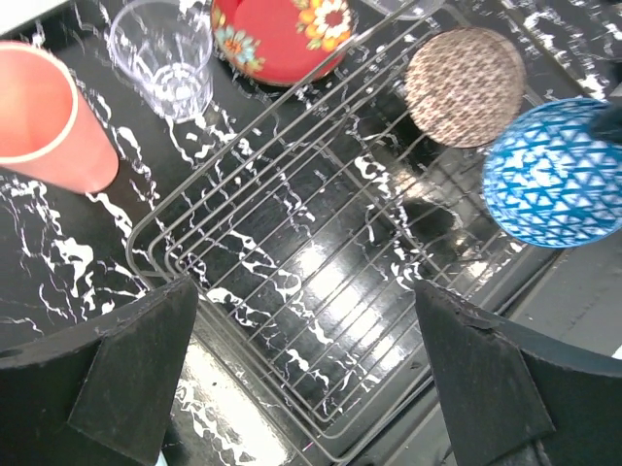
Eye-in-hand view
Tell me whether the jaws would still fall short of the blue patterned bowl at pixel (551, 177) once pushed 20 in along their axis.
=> No
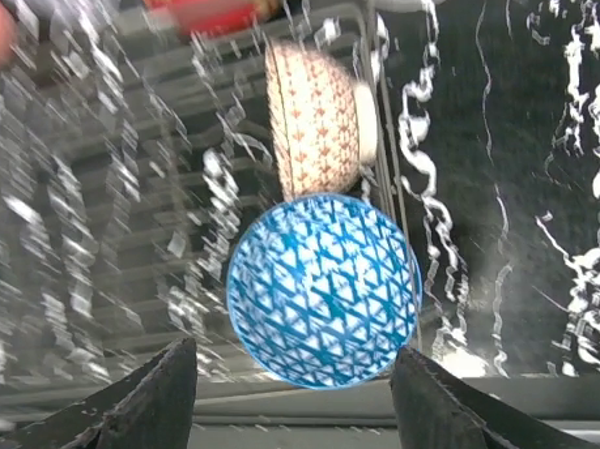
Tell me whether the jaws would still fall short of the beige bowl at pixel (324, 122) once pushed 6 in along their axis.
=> Yes
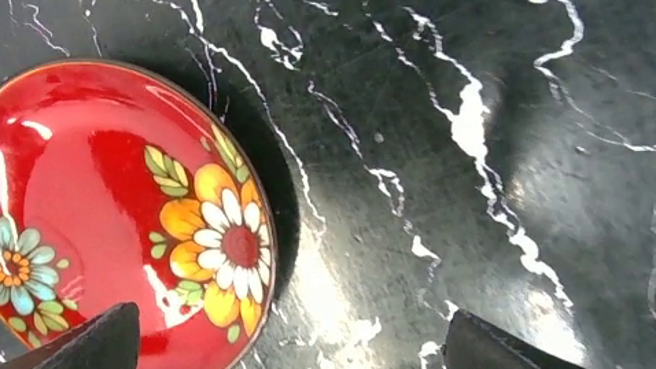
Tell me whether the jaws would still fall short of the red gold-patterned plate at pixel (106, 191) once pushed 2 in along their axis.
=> Yes
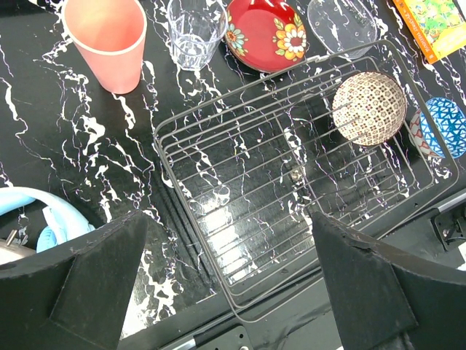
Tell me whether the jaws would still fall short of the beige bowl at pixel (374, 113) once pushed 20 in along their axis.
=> No
